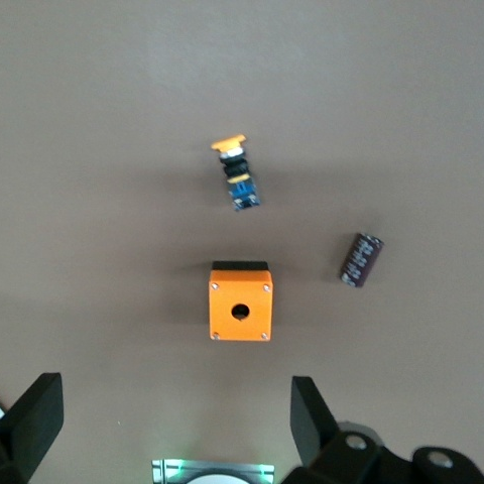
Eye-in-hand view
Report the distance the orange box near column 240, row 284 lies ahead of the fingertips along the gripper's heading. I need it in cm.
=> Around 28.0 centimetres forward.
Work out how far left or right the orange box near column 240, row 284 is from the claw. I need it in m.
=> About 0.052 metres right.
